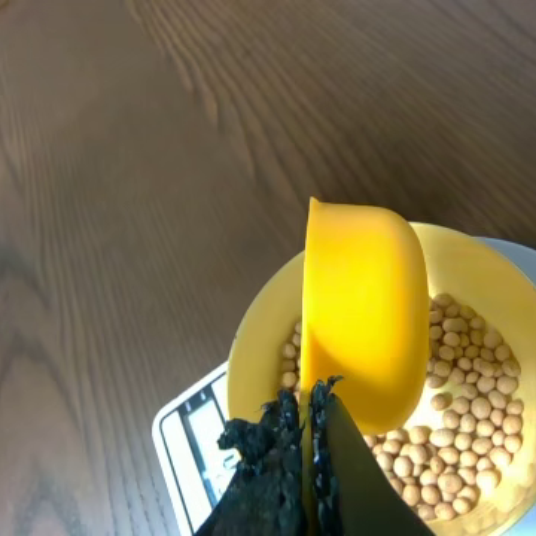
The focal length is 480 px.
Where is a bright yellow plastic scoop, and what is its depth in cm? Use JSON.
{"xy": [365, 307], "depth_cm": 10.7}
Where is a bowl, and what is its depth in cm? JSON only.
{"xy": [471, 273], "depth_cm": 18.9}
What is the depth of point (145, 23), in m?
0.522
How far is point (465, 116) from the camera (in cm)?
31.4
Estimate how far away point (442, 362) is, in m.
0.196
